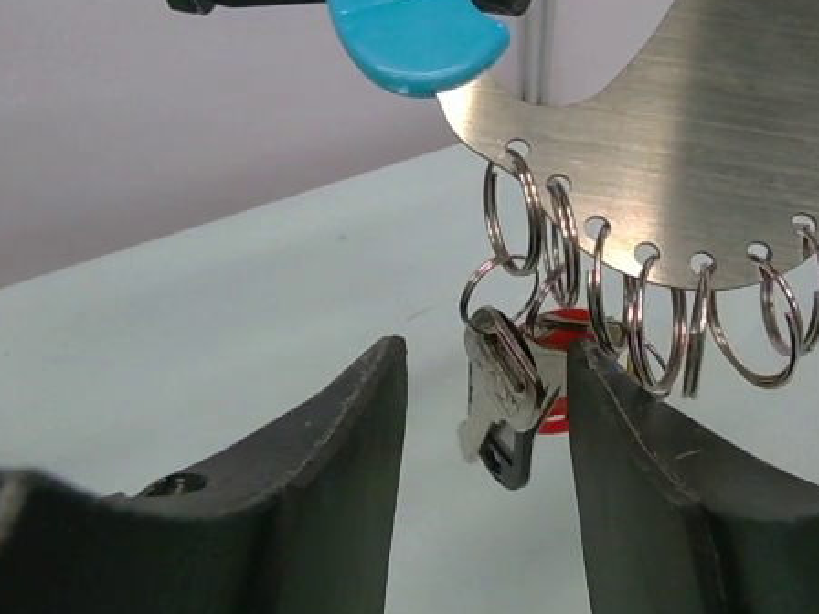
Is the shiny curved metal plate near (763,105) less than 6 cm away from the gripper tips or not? no
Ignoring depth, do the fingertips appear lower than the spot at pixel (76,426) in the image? no
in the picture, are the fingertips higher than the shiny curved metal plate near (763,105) no
